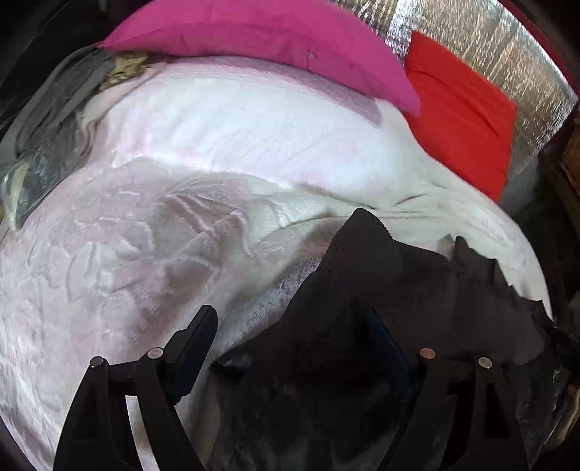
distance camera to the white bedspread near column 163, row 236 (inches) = 6.5
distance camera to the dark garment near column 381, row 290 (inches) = 5.1
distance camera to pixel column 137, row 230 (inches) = 6.6
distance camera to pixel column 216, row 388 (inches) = 4.1
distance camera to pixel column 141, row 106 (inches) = 8.9
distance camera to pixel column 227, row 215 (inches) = 7.2
